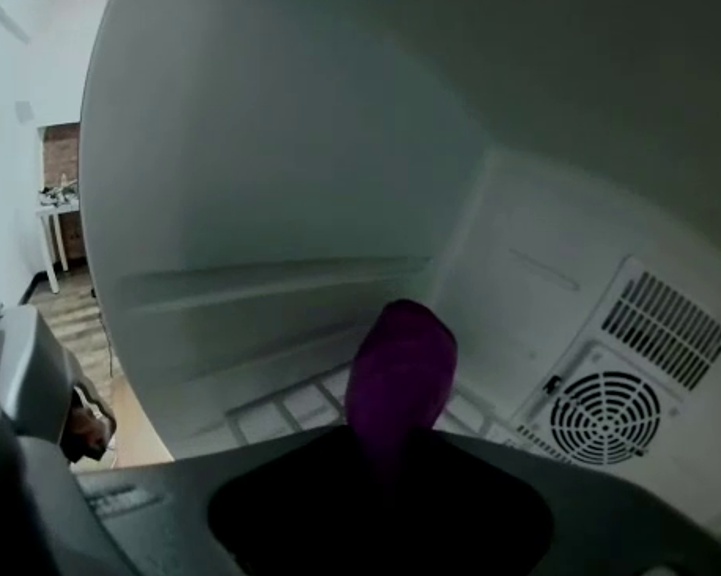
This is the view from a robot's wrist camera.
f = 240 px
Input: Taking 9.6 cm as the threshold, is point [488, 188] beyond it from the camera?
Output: yep
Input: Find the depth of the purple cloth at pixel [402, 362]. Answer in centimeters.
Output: The camera is 10.5 cm from the purple cloth at pixel [402, 362].
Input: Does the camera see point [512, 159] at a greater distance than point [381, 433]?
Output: yep
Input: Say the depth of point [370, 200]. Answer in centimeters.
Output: Estimated at 11.0 cm.
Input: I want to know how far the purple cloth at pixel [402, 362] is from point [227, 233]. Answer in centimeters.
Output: Somewhere around 8.8 cm.
